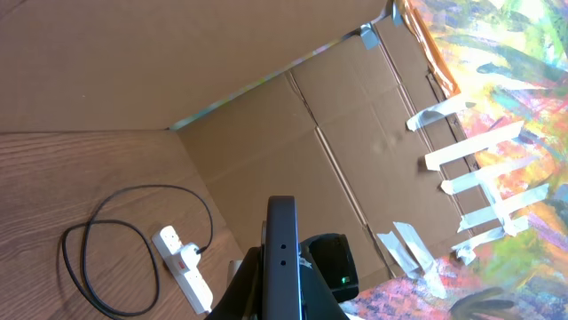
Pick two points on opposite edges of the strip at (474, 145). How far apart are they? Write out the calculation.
Actual size: about 32.3 cm
Endpoints: (426, 165), (522, 126)
Size in the image = sqrt((522 - 426)^2 + (165 - 126)^2) = 104 px
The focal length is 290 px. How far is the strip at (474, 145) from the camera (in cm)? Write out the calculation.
Depth = focal length * actual size / size in the image = 290 * 32.3 / 104 = 90.1 cm
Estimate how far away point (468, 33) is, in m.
0.898
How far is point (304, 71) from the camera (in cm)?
94.8
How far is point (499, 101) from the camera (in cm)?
91.1
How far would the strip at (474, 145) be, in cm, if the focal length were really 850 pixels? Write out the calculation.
Depth = focal length * actual size / size in the image = 850 * 32.3 / 104 = 264.0 cm
